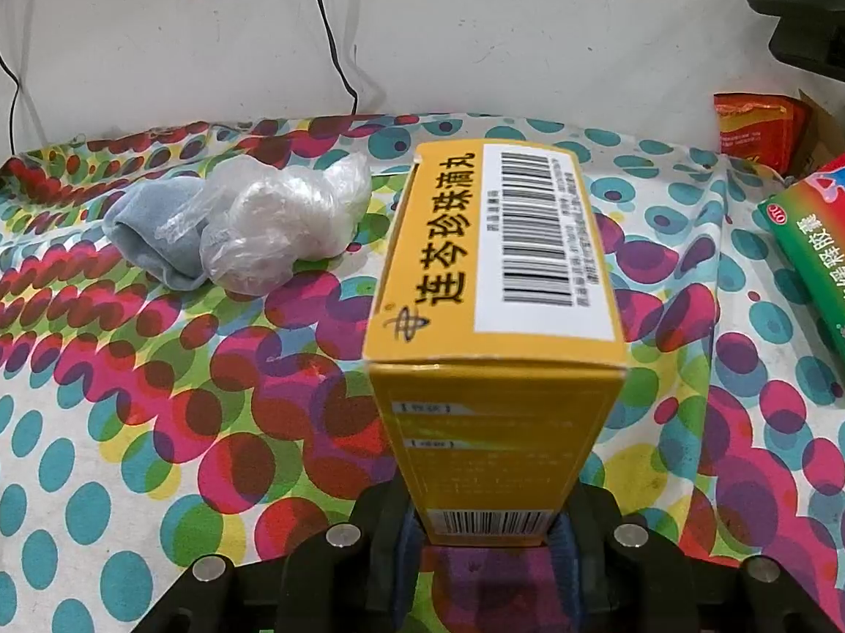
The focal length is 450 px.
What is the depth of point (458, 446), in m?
0.062
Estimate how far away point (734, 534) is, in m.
0.113
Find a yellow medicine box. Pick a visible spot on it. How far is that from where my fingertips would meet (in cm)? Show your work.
Where the fingertips would meet: at (487, 459), depth ≈ 12.9 cm
Yellow medicine box: at (495, 356), depth ≈ 4.8 cm
Forward = object depth - fingertip depth = 4.8 - 12.9 = -8.1 cm
Right of the fingertips ≈ 0.0 cm
Down from the fingertips ≈ -3.4 cm
Straight-line distance = sqrt(forward^2 + right^2 + down^2) = sqrt((-8.1)^2 + 0.0^2 + (-3.4)^2) = 8.8 cm
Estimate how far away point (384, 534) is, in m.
0.078
